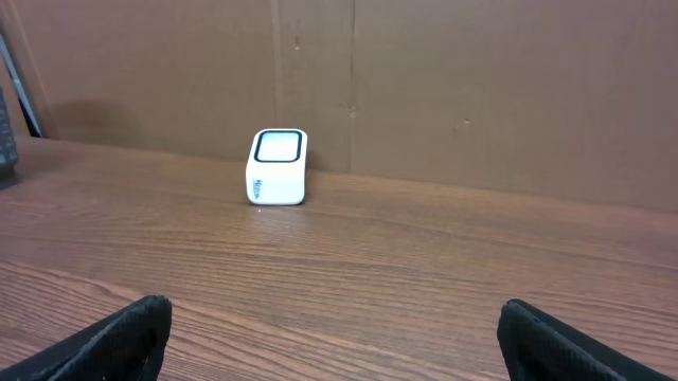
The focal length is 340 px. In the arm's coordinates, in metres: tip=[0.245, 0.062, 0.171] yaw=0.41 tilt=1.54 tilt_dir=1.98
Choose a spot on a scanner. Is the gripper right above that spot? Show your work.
Scanner: pixel (278, 167)
Going straight down, the gripper lands: below the image
Offset right in the image ≈ -0.086 m
Offset up in the image ≈ 0.409 m
Image right, in the arm's axes = (cos(yaw), sin(yaw)) = (cos(0.41), sin(0.41)) = (0.917, 0.399)
Image up, in the arm's axes = (-sin(yaw), cos(yaw)) = (-0.399, 0.917)
Move = offset right * image right + offset up * image up = -0.086 * (0.917, 0.399) + 0.409 * (-0.399, 0.917) = (-0.242, 0.341) m
Goal = tip + move = (0.245, 0.062) + (-0.242, 0.341) = (0.003, 0.403) m
Distance to move = sqrt((-0.242)^2 + 0.341^2) = 0.418 m
Lined up (within 0.02 m)? 0.418 >= 0.02, so no
